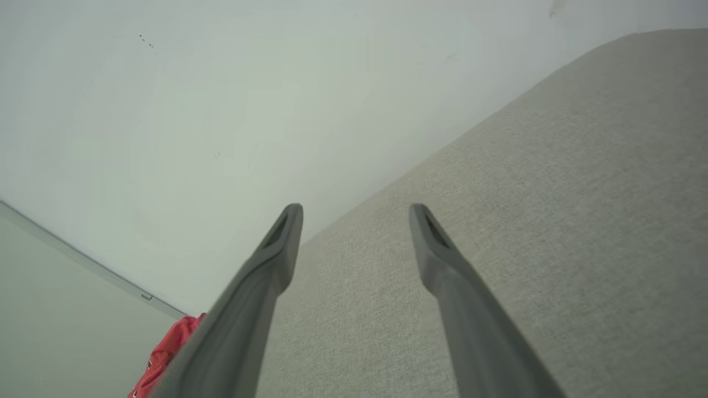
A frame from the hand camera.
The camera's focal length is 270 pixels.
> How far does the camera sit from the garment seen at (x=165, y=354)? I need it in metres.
0.498 metres.
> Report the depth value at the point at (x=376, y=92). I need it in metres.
0.581 metres.
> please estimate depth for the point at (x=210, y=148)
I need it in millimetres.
664 millimetres.
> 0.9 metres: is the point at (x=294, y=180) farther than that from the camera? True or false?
False.
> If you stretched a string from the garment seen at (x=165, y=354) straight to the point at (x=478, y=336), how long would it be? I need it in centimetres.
64.5 centimetres.
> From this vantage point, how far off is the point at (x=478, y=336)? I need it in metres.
0.060 metres.
